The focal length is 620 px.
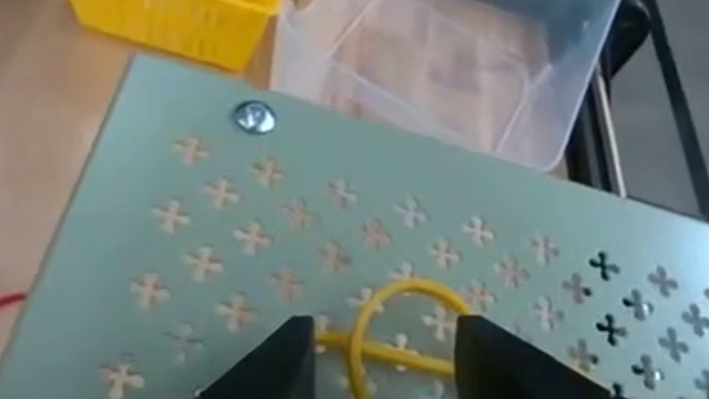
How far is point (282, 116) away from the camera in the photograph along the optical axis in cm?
13.5

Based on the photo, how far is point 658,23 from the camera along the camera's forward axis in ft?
7.155

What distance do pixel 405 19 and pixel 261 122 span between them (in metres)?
0.310

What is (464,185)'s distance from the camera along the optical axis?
14.1cm

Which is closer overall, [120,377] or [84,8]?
[120,377]

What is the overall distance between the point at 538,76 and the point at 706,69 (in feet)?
6.623

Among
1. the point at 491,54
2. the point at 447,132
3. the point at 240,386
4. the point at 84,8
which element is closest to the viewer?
the point at 240,386

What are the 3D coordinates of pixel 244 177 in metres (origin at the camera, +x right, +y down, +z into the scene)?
(-0.022, -0.004, 0.123)

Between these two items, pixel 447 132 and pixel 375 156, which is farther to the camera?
pixel 447 132

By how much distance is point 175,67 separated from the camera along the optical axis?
0.133 meters

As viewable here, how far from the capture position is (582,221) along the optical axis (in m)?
0.147

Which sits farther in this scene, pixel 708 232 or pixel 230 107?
pixel 708 232

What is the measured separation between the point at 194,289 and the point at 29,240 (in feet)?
0.615

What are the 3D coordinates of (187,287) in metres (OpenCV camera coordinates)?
(-0.029, 0.015, 0.107)

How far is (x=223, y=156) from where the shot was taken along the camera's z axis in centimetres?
12.4

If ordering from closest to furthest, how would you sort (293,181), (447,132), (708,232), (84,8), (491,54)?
(293,181) → (708,232) → (84,8) → (447,132) → (491,54)

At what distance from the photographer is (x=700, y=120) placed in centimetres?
193.9

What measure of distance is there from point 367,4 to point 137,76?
0.307 m

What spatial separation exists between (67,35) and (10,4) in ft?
0.110

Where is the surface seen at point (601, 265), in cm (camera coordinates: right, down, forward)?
(5.6, 1.5, 14.1)

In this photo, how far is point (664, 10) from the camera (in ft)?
7.360

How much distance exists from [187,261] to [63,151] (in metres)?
0.210

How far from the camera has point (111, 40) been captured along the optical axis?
333mm
